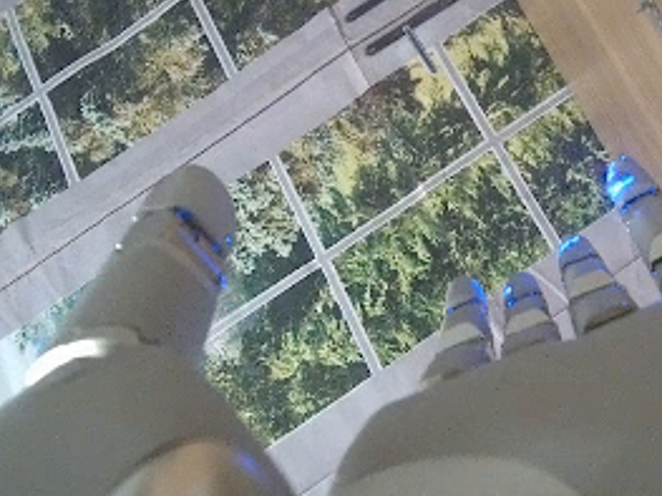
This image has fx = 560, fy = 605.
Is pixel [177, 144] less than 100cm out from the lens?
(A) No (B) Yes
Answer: B
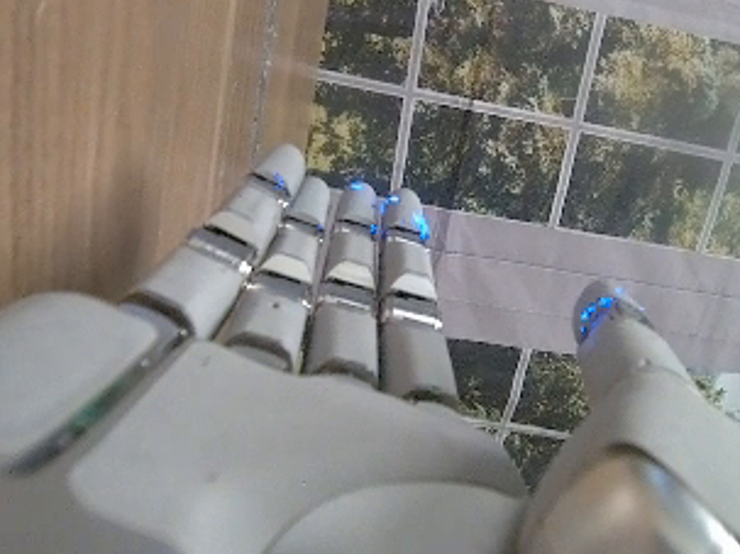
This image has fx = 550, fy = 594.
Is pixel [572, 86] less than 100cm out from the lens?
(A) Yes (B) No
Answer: A
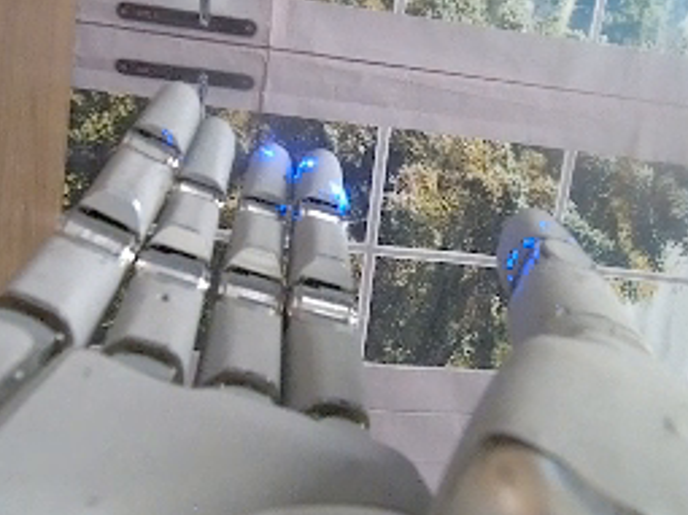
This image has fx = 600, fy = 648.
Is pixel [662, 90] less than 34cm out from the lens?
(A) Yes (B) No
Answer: B
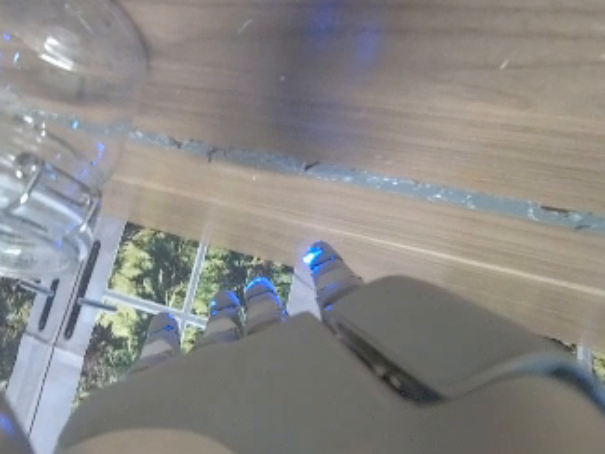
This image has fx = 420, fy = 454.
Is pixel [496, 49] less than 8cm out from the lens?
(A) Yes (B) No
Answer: B
